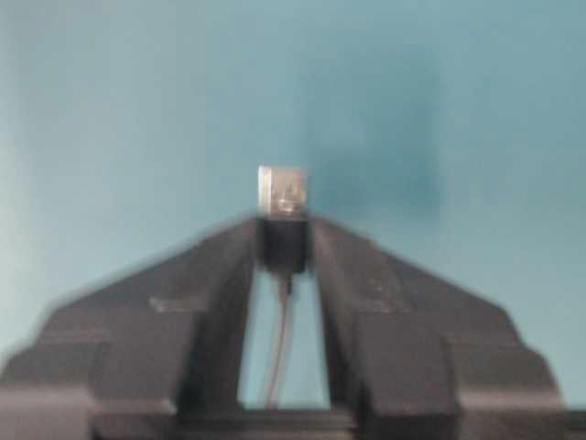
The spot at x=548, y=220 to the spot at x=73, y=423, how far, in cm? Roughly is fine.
About 16 centimeters
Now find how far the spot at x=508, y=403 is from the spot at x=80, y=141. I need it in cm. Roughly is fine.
About 14 centimeters
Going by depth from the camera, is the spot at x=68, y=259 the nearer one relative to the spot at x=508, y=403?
No
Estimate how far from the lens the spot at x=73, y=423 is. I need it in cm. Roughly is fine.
About 6 centimeters
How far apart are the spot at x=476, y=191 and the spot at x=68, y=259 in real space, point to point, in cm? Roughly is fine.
About 13 centimeters
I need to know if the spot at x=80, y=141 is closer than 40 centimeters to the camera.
Yes
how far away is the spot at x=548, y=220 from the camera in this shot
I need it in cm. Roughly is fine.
About 18 centimeters
